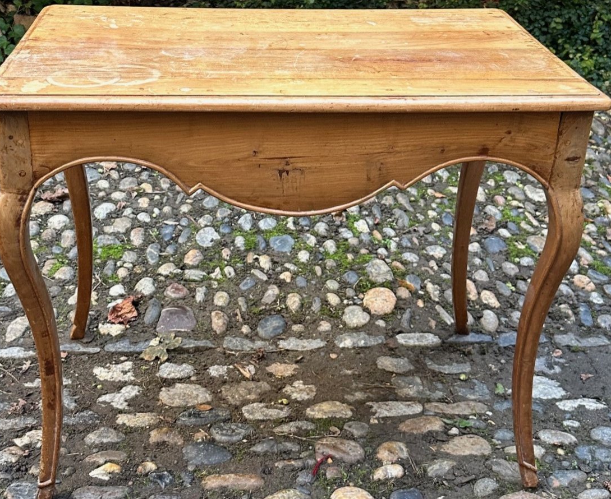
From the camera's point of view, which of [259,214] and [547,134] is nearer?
[547,134]

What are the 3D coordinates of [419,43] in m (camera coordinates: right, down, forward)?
(0.29, -0.53, 1.86)

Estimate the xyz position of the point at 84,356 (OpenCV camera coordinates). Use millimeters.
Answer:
(-740, 358, 2400)

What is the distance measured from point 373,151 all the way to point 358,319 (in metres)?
1.14

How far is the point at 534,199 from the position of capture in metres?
3.40

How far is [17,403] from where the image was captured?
217cm

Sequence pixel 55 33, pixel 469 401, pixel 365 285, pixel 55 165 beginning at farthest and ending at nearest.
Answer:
pixel 365 285
pixel 469 401
pixel 55 33
pixel 55 165

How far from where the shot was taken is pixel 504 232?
10.3 feet

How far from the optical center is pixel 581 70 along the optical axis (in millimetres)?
4394

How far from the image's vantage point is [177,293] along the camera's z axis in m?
2.68

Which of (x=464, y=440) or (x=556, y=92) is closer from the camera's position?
(x=556, y=92)

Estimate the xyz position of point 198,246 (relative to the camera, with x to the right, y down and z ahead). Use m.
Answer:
(-0.44, -0.01, 2.93)

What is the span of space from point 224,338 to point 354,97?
1.25 meters

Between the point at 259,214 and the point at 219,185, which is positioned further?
the point at 259,214

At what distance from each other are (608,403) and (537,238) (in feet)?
3.23

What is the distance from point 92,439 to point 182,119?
1.05m

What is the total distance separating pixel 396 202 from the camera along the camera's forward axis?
3.31m

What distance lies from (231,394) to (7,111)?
116 cm

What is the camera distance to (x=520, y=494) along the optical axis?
1.93 meters

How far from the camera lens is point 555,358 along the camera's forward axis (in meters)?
2.48

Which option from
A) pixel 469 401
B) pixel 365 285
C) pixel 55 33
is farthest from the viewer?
pixel 365 285

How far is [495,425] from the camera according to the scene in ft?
7.13

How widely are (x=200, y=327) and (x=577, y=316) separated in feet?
4.54
